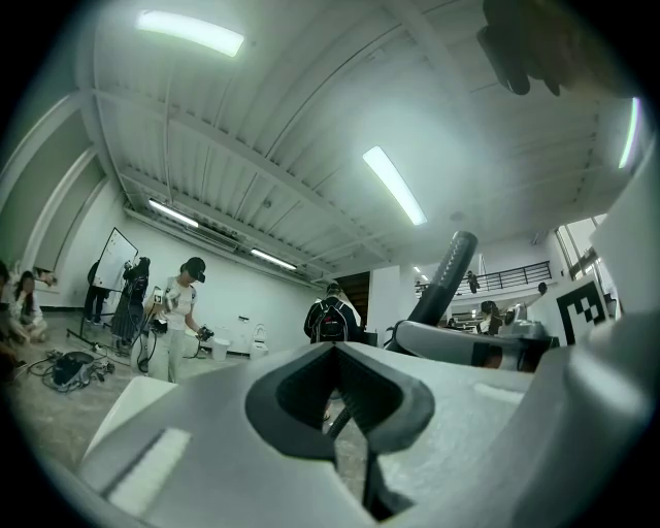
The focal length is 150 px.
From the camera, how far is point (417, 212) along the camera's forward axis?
5.358ft

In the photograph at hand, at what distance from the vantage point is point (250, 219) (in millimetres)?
2706

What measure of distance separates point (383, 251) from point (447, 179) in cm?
174.4

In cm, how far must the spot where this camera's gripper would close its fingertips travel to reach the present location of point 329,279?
456.8

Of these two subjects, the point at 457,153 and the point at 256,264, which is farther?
the point at 256,264

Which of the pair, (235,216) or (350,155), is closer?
(350,155)

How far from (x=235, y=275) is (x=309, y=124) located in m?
3.908

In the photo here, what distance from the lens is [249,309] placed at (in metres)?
3.851

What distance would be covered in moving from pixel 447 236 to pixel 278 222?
3048 millimetres

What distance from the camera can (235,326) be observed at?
3.514 metres

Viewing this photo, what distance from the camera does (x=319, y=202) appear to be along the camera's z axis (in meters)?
2.003

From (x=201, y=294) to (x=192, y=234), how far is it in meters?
1.447

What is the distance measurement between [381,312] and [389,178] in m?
2.757

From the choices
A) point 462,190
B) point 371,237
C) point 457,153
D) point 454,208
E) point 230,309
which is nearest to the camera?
point 457,153

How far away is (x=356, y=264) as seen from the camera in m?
3.667

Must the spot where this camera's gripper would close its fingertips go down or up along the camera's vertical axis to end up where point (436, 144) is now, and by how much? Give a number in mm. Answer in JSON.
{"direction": "up", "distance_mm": 1206}

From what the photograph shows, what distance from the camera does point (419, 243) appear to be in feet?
9.188

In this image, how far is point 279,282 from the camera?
4.652m

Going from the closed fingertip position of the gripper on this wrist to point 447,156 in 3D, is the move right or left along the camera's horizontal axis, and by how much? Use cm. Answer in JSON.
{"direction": "right", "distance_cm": 117.1}

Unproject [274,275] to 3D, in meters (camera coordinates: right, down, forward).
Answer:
(-1.763, 0.398, 4.568)

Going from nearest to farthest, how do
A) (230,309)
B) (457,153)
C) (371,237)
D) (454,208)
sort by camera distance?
(457,153) → (454,208) → (371,237) → (230,309)

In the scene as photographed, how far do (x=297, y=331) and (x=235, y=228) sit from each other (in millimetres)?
3601

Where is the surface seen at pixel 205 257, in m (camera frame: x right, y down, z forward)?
(-3.214, -0.142, 3.297)

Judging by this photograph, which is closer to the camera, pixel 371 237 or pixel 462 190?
pixel 462 190

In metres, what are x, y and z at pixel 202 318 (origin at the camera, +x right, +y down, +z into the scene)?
(-3.136, 1.339, 2.988)

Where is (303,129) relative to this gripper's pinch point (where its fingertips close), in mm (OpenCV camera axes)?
(-289, -1359, 1116)

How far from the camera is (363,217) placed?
7.688ft
